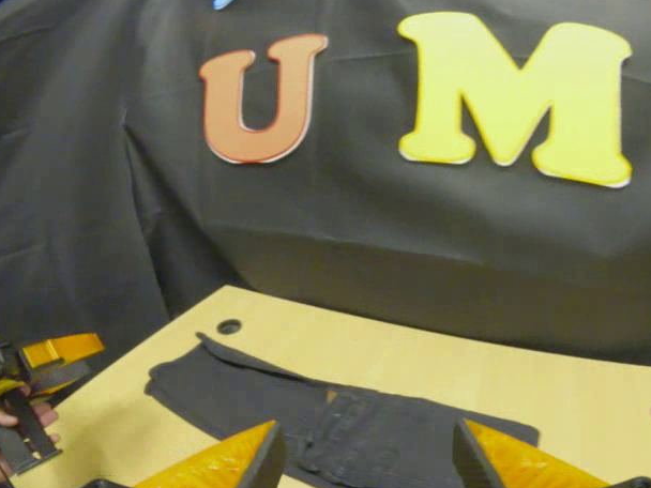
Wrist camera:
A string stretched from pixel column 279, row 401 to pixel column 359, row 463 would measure 164 millimetres.
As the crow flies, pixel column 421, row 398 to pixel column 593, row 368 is 347 millimetres.
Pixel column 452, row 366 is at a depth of 507 millimetres.
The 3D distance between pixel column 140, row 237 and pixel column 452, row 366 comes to 825 millimetres.
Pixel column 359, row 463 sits 327 millimetres from the camera.
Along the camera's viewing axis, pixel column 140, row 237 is 835 millimetres out.
